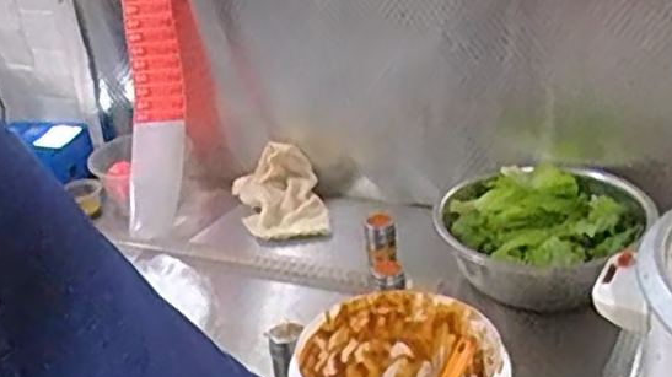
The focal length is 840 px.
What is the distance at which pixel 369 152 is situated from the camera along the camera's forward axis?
4.495 feet

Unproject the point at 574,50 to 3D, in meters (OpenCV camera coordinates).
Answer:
(0.340, -0.196, 1.202)

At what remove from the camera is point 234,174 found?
1.365m

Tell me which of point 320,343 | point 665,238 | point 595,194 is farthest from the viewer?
point 595,194

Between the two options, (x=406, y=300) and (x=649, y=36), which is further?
(x=649, y=36)

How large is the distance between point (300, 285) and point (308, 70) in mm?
398

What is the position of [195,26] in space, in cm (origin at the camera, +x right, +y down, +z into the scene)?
(-22.4, -26.0, 134.7)

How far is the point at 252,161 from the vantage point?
135.3cm

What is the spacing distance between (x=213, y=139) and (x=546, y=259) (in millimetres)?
595

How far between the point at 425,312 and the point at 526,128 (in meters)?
0.502

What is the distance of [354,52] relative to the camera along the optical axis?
1.322 meters

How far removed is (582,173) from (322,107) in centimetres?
45.8

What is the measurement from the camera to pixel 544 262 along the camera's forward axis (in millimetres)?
1019

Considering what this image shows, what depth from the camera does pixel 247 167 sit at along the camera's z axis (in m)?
1.354

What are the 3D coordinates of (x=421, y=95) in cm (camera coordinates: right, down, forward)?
(12.8, -13.9, 125.4)

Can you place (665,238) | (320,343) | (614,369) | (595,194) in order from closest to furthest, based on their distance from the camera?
(665,238)
(320,343)
(614,369)
(595,194)

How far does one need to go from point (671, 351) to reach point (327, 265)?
1.991 feet

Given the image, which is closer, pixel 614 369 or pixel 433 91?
pixel 614 369

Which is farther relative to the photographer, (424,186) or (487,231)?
(424,186)

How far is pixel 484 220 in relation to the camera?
1.136 meters

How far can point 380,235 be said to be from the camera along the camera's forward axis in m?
1.133

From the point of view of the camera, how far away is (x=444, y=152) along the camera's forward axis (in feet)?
4.130
